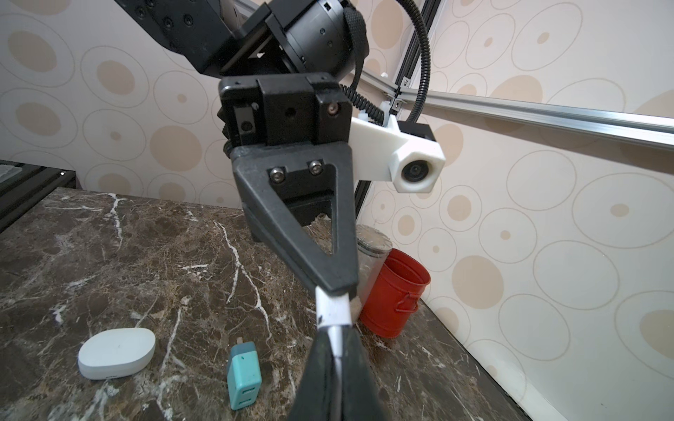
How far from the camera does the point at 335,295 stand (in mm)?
98

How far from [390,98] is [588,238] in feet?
1.851

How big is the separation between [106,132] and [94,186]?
0.403 ft

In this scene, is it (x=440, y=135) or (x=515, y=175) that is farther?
(x=440, y=135)

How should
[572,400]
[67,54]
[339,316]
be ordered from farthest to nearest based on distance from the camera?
1. [67,54]
2. [572,400]
3. [339,316]

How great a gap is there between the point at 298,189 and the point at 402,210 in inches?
24.19

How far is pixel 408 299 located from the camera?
383 mm

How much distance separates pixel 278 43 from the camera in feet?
0.584

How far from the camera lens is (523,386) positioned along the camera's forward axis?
1.384ft

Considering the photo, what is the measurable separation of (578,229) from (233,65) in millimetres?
540

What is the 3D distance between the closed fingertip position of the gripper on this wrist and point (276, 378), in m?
0.258

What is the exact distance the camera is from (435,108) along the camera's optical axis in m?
0.637

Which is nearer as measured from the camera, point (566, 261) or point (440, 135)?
point (566, 261)

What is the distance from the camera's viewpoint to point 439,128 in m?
0.623

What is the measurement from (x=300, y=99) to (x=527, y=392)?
1.912 ft

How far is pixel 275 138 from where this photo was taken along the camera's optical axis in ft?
0.431

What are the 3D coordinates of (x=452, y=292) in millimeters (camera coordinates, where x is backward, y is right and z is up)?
(-553, 273, -182)

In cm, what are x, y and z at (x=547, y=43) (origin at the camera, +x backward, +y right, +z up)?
(-44.3, 39.9, 29.2)

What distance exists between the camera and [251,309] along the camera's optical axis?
0.367 m

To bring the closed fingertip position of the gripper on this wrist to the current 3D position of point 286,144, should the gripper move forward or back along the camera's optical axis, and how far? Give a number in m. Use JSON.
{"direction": "forward", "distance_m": 0.041}

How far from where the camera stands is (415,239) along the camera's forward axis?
655 millimetres

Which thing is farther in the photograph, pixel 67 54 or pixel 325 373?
pixel 67 54

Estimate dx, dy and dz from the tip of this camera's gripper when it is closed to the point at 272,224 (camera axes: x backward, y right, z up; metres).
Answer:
(-0.016, -0.031, 0.044)

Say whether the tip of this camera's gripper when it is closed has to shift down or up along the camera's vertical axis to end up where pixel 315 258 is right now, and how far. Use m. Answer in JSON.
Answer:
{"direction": "up", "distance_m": 0.030}

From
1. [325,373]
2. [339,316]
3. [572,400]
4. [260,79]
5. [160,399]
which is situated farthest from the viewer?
[572,400]

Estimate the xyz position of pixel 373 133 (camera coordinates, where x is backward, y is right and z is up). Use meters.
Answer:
(-0.158, 0.025, 0.048)

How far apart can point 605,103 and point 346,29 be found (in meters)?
0.467
